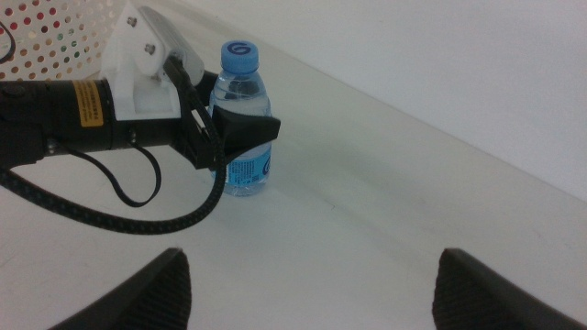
Q: Let's figure out how wide the blue cap is. No need to be exact. Say it as you would aloud.
A: Three centimetres
Q: Compute the norm of the vector from the holey white basket located at 60,28 to the blue cap located at 239,54. No need to be exact. Say it as you would aloud.
A: Thirty centimetres
Q: Which sits closer to the camera, the holey white basket or the bottle, in this frame?
A: The bottle
